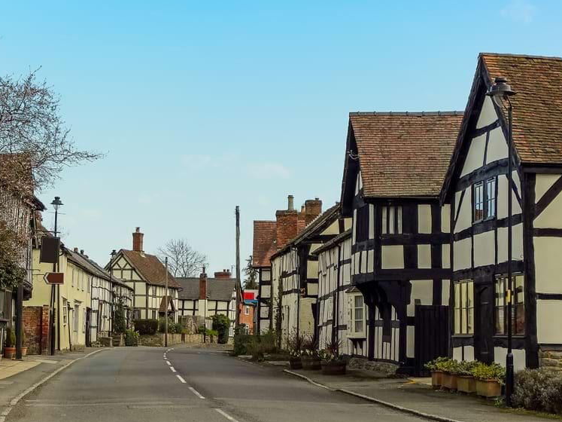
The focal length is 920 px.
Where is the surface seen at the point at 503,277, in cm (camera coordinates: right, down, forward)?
(594, 178, 2477)

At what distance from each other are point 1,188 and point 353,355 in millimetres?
20967

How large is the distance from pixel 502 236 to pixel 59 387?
43.0 ft

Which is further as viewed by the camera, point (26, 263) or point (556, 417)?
point (26, 263)

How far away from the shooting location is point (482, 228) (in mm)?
26273

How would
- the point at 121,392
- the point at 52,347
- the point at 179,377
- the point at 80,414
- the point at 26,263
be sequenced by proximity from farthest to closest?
the point at 52,347
the point at 26,263
the point at 179,377
the point at 121,392
the point at 80,414

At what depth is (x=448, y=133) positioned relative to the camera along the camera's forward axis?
3504 cm

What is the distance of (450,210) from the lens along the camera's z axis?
101ft

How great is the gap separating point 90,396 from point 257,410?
575 centimetres

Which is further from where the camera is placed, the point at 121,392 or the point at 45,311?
the point at 45,311

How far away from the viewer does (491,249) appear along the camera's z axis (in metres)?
25.6

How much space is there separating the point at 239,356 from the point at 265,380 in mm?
22927

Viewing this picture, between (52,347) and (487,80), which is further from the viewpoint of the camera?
(52,347)

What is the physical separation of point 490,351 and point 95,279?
5184 centimetres

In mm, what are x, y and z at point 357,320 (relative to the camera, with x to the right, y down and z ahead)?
(3060, 4370, 36858)

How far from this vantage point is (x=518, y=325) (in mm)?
23887

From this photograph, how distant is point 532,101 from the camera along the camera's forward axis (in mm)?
25442

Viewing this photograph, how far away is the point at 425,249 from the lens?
1271 inches

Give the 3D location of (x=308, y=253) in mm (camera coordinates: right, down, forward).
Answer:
(1482, 2267, 49149)

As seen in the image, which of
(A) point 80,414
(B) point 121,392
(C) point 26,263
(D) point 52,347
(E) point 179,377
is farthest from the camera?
(D) point 52,347

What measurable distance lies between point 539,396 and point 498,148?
7.77m

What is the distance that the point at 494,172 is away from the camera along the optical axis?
25728 millimetres

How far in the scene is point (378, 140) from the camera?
34.4m
